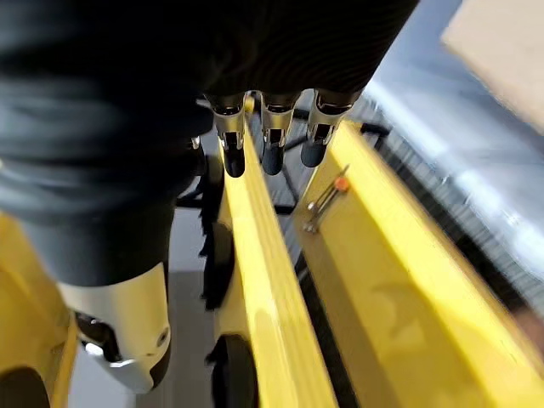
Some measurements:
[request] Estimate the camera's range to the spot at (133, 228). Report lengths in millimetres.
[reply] 60
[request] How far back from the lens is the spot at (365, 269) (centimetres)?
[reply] 61.4
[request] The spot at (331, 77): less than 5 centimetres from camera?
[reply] no
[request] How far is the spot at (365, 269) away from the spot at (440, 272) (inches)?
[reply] 7.0
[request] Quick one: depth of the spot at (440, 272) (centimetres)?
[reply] 44.9
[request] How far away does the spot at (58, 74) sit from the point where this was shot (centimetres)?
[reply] 4.3
